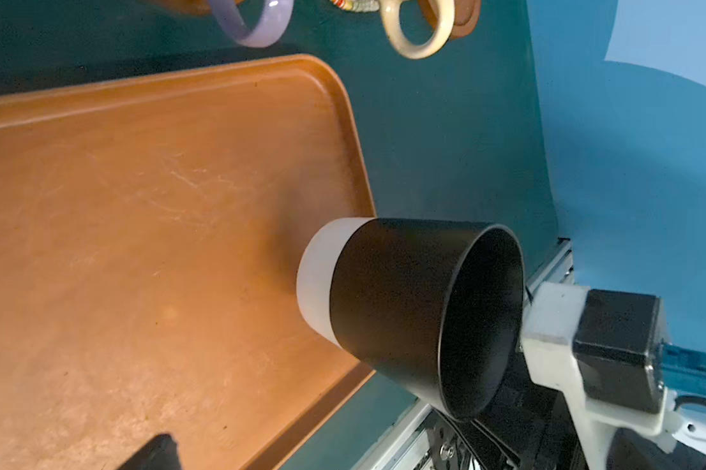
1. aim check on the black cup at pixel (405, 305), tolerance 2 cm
No
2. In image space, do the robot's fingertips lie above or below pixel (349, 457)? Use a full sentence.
In the image, the robot's fingertips are above pixel (349, 457).
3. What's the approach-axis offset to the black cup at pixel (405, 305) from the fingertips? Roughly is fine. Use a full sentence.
The along-axis distance from the fingertips to the black cup at pixel (405, 305) works out to 4 in.
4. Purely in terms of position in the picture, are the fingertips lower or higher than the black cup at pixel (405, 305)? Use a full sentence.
The fingertips are lower in the picture.
